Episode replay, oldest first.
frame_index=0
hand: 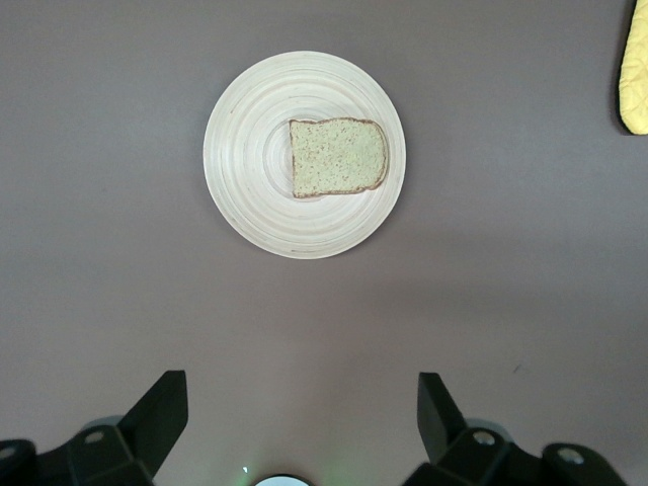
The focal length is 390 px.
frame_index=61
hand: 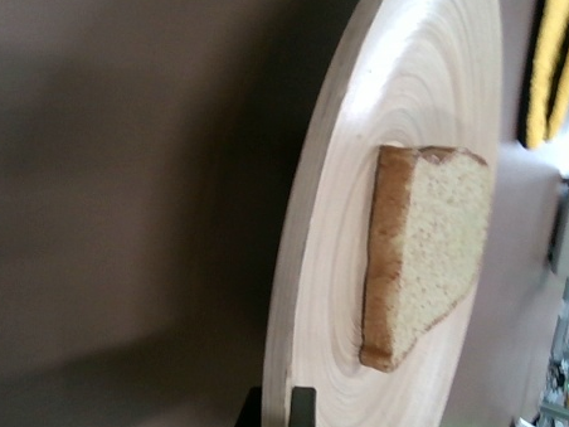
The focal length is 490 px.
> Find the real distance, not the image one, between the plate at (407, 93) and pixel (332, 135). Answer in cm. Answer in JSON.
{"value_cm": 12.1}
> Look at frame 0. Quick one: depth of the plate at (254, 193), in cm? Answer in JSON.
{"value_cm": 61.8}
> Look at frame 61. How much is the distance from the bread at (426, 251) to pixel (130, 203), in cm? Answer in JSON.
{"value_cm": 15.9}
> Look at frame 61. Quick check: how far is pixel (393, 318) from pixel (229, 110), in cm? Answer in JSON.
{"value_cm": 12.6}
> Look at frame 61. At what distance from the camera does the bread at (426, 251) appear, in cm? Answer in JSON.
{"value_cm": 25.2}
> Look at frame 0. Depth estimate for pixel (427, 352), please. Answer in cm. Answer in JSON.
{"value_cm": 66.9}
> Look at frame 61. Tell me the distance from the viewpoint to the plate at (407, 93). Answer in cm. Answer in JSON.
{"value_cm": 23.6}
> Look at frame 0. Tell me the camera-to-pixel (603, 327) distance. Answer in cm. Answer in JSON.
{"value_cm": 65.6}
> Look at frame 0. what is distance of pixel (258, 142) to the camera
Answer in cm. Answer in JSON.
{"value_cm": 60.8}
